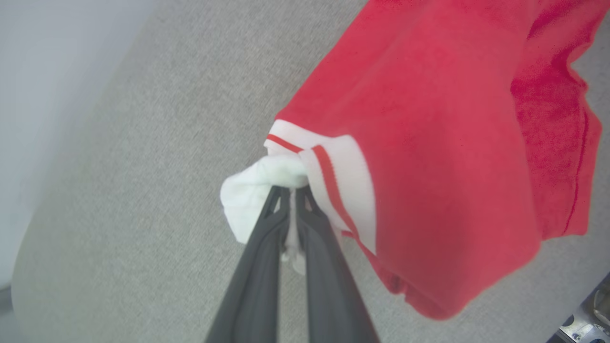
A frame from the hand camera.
Input: Judging from the image, how far is pixel (305, 77) from pixel (564, 224) (mm)? Reply in plain English.
Output: Just about 229 mm.
Input: Is pixel (185, 210) less than 140 mm out from the lens? Answer yes or no.
Output: No.
Input: camera to pixel (139, 129) distance pls
Report lengths in mm. Reply in plain English.
Output: That's 240 mm.
Input: Which is nearer to us in this shot, pixel (143, 126) or pixel (305, 77)? Reply in plain English.
Output: Pixel (305, 77), by the look of it.
Input: Between pixel (128, 155) and pixel (139, 129), what's the distance (mm)? Reply in plain English.
Output: About 30 mm, straight-line.
Input: If I'm looking through this camera, how far away is pixel (60, 168) (mm)? Reply in plain English.
Output: 272 mm from the camera.
